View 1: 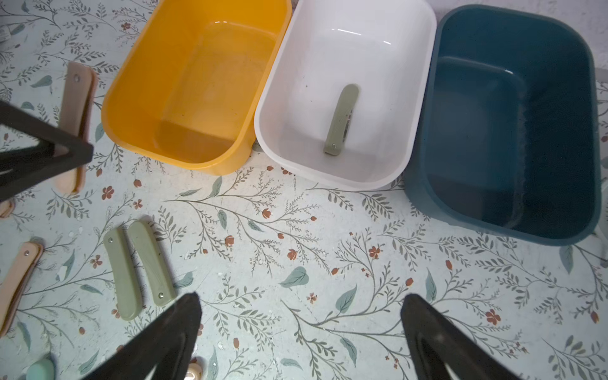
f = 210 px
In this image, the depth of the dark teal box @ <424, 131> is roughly 8.4 inches.
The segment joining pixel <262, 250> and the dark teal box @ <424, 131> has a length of 8.5 inches.
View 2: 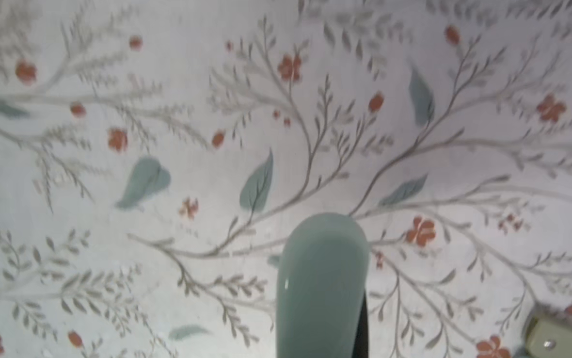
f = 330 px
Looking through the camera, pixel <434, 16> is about 6.6 inches away.
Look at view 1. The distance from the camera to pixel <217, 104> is 11.9 inches.
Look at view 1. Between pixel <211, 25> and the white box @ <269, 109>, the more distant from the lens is pixel <211, 25>.
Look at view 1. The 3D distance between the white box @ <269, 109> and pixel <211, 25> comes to 7.8 inches.
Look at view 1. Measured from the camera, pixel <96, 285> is 10.0 inches away.
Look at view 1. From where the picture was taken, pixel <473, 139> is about 11.0 inches away.
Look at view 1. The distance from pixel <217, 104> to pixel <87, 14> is 11.4 inches.
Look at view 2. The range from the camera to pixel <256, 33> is 7.0 inches.
